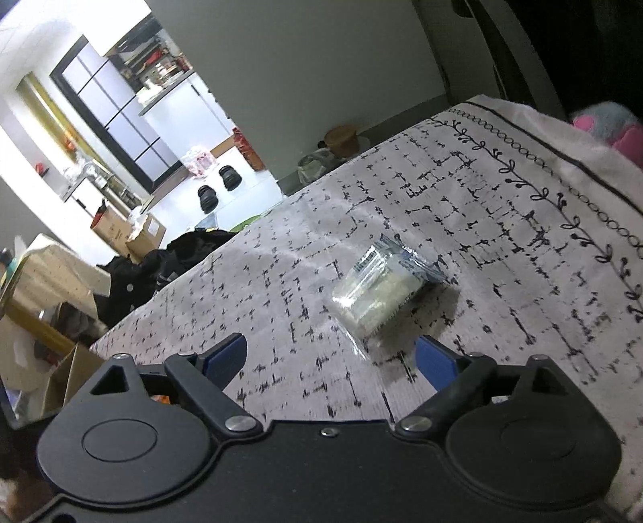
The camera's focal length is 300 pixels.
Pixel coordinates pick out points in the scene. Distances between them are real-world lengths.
Q1. How far off is the point at (294,414) from the point at (401,211)? No need to be exact.
A1. 0.2 meters

Q2. I'd like to know which is nearer the camera: the point at (394,124) or the point at (182,192).
A2. the point at (394,124)

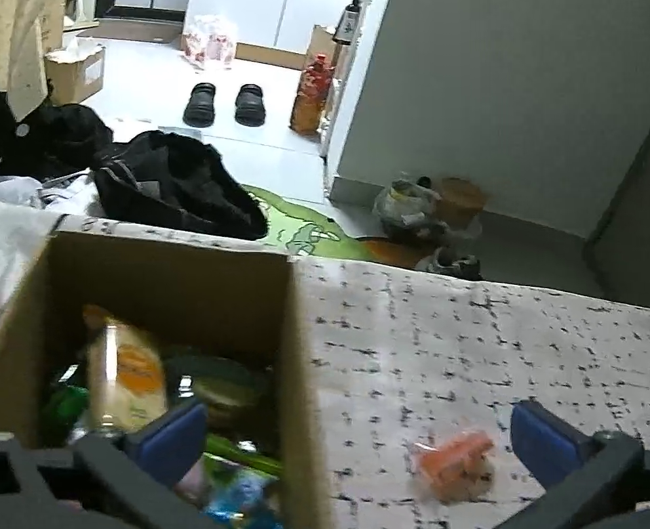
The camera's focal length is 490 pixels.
Q3. How far off is the point at (626,405) from the point at (378,502)? No need to be exact.
A3. 0.3 meters

Q4. I'd like to know which is nearer the camera: the point at (378,502) or the point at (449,73).
A4. the point at (378,502)

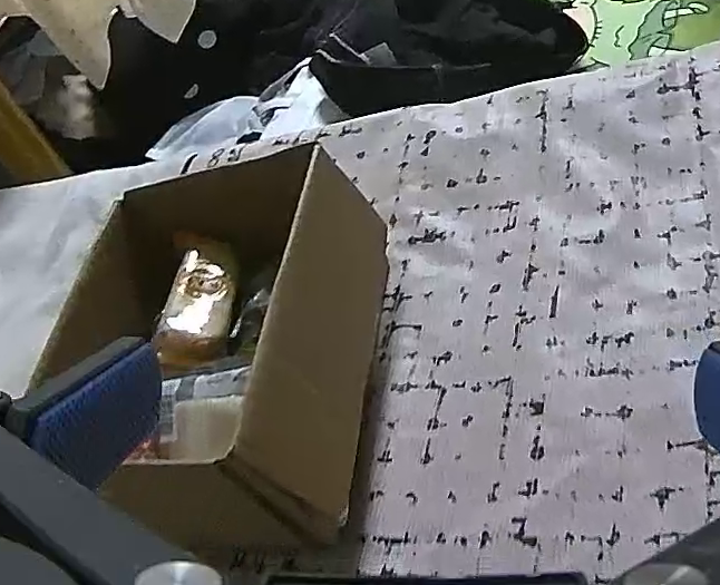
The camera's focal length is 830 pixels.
Q5. How far off is the point at (614,558) from the point at (420,282)? No need to be exact.
A5. 0.2 meters

Q6. I'd like to know which is nearer the camera: the point at (614,558) or the point at (420,282).
A6. the point at (614,558)

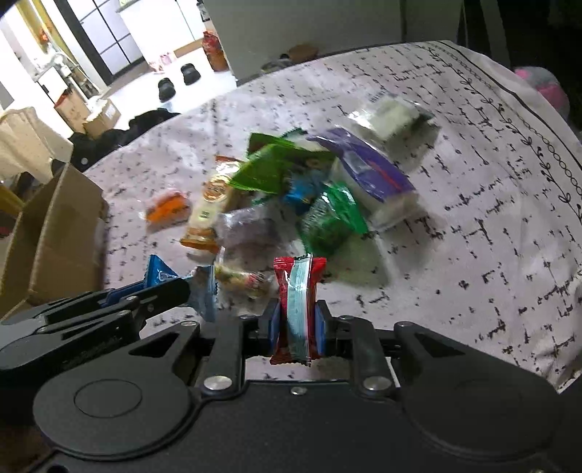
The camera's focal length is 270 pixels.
Q7. How far off is the point at (188,83) from the point at (402,411)? No need to be exact.
A7. 1.9 meters

Q8. I'd like to know which is nearer the camera: the point at (188,83) or the point at (223,204).
A8. the point at (223,204)

